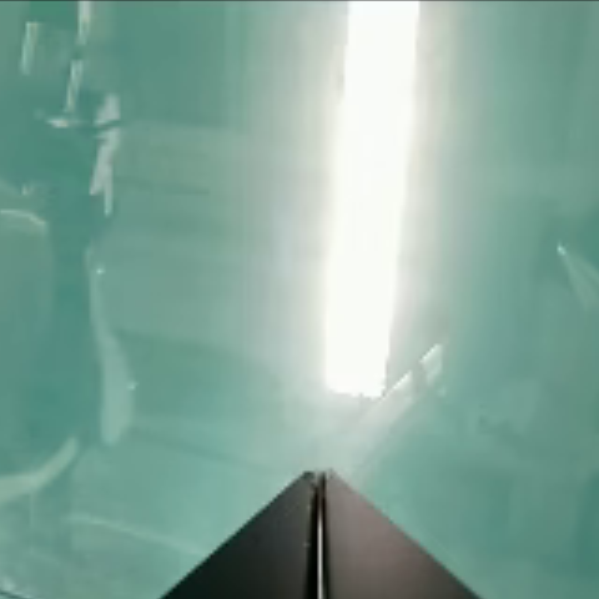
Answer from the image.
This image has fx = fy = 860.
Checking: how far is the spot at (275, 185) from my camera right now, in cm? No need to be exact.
31
